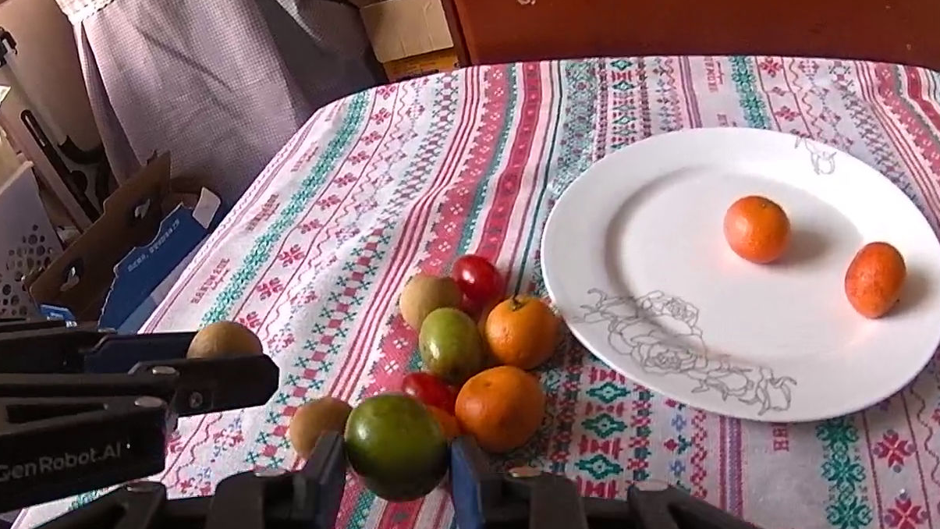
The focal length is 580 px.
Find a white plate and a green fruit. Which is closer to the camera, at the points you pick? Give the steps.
White plate: at (636, 238), depth ≈ 26.7 cm
Green fruit: at (395, 445), depth ≈ 14.0 cm
Comparison: 14.0 < 26.7
Closer to the camera: green fruit
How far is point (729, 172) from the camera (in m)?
0.278
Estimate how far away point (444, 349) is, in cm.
23.4
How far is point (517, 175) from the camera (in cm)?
33.6
